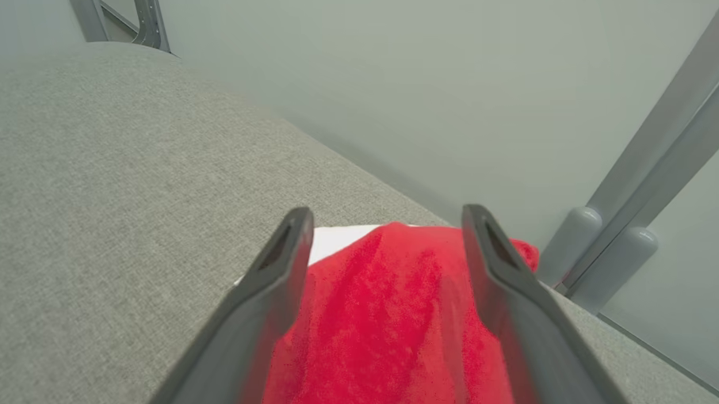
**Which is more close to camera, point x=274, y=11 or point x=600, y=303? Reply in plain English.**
Point x=600, y=303.

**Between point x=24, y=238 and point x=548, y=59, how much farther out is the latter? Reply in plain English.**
About 17.9 centimetres further away.

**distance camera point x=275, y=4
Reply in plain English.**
The depth is 59.4 centimetres.

